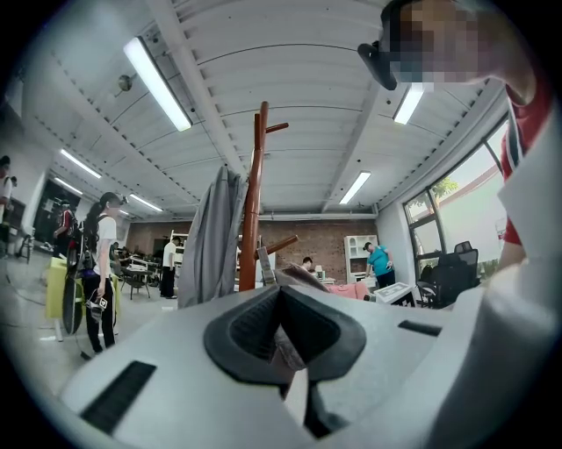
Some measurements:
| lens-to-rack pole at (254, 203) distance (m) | 0.3 |
